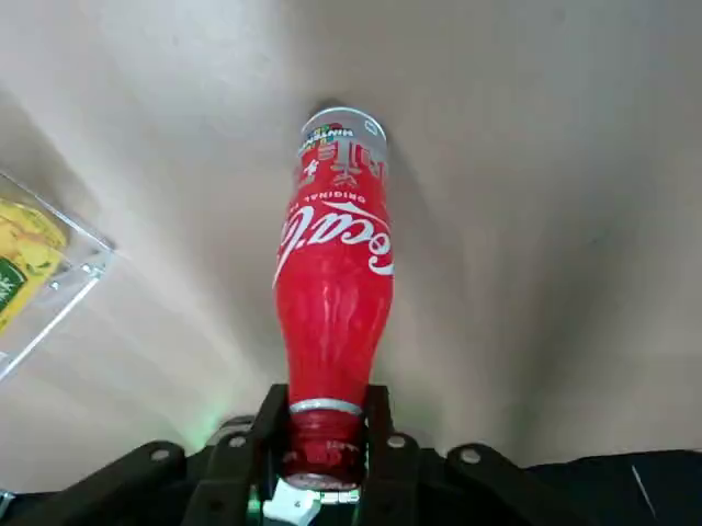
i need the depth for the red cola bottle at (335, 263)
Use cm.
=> It's 15.9 centimetres away.
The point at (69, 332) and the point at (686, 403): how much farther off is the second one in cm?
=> I'd say 8.4 centimetres.
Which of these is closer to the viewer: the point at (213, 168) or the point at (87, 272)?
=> Should be the point at (213, 168).
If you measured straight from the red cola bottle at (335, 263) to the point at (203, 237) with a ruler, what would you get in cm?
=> I get 19.8 centimetres.
